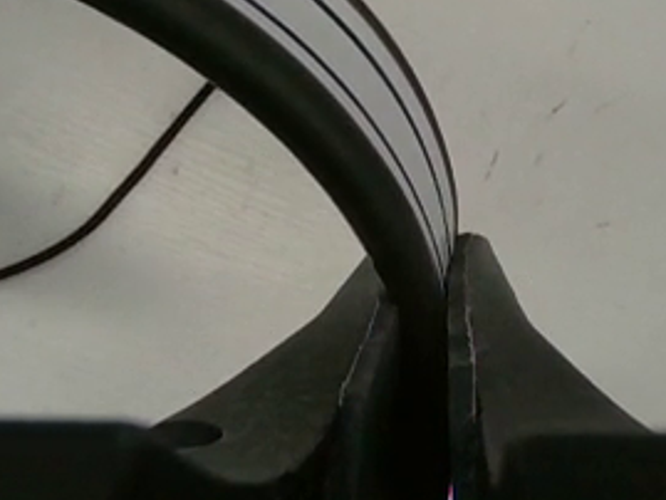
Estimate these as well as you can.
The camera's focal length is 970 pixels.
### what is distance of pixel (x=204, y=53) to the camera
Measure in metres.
0.097 m.

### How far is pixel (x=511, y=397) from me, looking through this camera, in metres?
0.085 m.

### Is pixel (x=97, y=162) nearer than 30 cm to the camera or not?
Nope.

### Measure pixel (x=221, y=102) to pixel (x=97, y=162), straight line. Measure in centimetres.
5.5 cm.

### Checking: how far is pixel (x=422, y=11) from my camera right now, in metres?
0.439 m.

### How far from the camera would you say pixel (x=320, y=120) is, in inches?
4.0 in.

